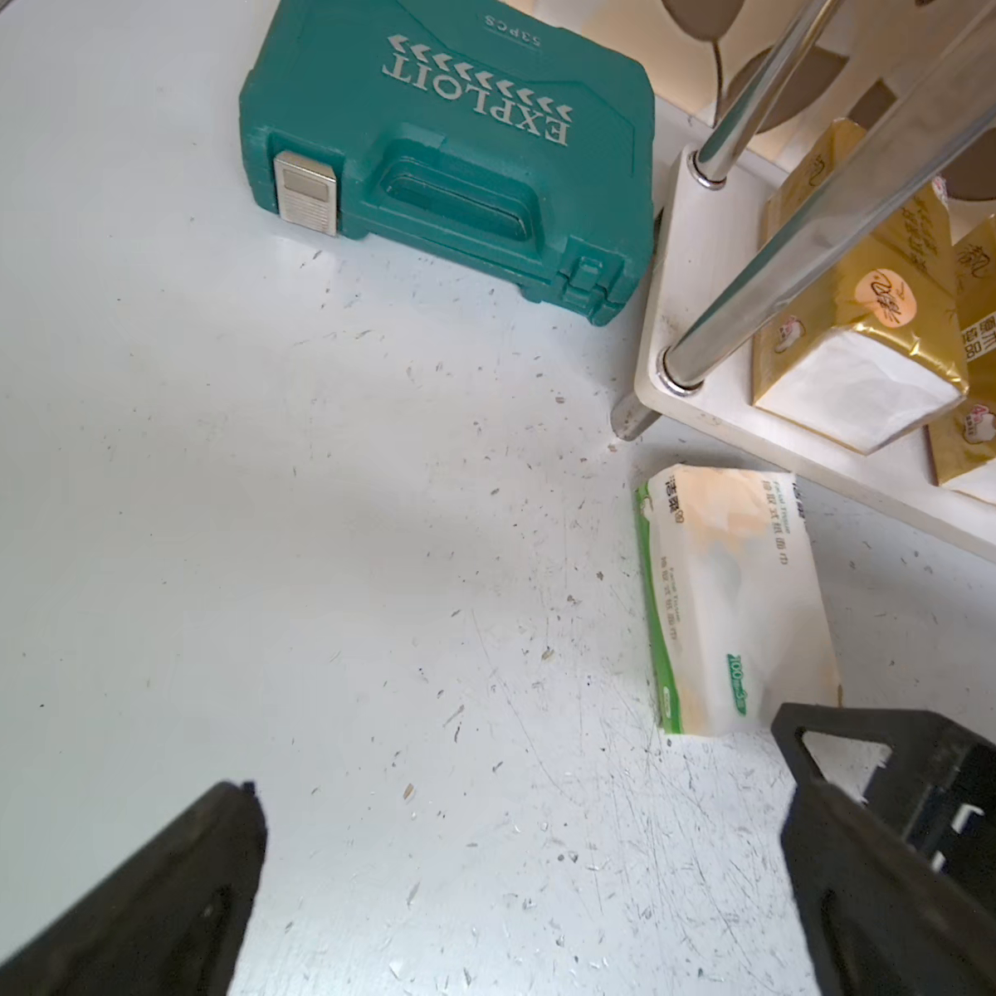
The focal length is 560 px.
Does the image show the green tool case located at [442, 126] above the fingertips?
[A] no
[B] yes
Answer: [B] yes
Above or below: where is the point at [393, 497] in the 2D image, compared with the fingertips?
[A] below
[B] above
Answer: [B] above
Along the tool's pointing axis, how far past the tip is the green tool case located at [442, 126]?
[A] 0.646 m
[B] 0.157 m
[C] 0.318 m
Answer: [C] 0.318 m
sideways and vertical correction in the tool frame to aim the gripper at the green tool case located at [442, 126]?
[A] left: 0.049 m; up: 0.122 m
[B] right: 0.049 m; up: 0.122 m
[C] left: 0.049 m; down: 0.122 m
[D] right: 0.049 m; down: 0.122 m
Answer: [A] left: 0.049 m; up: 0.122 m
